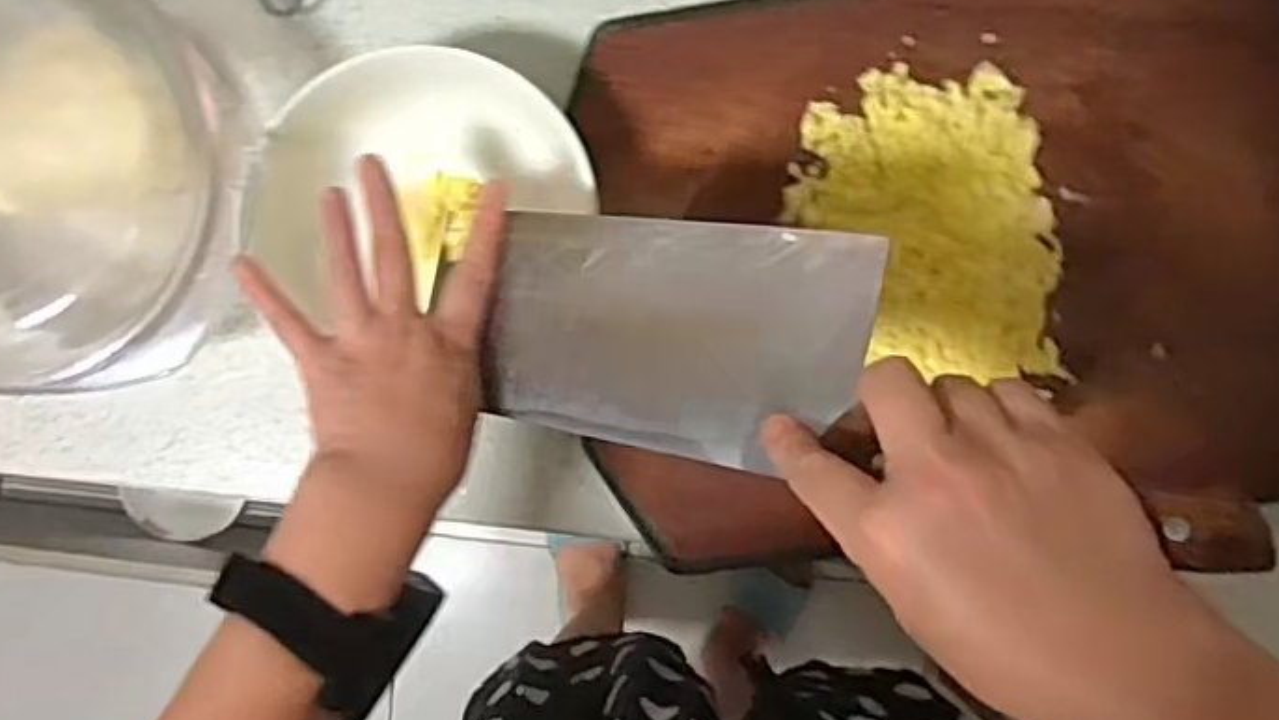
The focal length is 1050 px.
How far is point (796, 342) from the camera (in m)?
0.37
